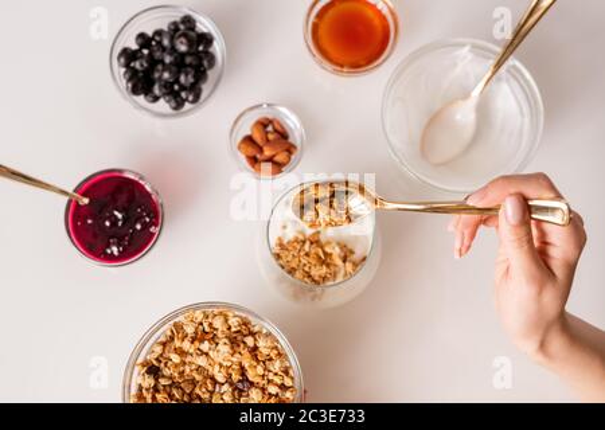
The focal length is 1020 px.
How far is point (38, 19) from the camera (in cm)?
87.9
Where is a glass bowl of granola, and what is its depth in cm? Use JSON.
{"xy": [213, 359], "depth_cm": 80.0}
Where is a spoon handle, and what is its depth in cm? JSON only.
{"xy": [463, 208], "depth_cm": 74.7}
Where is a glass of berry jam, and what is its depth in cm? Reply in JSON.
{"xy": [114, 218], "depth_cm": 84.4}
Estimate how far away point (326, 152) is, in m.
0.875
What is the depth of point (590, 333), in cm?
81.1
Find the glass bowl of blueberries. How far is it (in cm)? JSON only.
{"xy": [168, 61], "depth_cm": 84.1}
